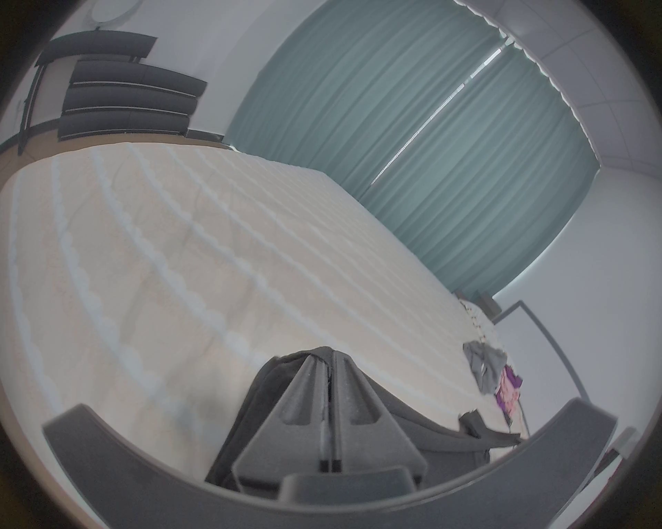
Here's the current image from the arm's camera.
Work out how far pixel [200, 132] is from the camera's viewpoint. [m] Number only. 1.583
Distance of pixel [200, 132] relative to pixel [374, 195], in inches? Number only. 88.8
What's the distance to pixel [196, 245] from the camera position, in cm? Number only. 18.4
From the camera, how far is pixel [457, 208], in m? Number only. 1.309
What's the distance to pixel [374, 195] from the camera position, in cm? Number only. 148.4
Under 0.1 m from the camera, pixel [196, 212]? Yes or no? no
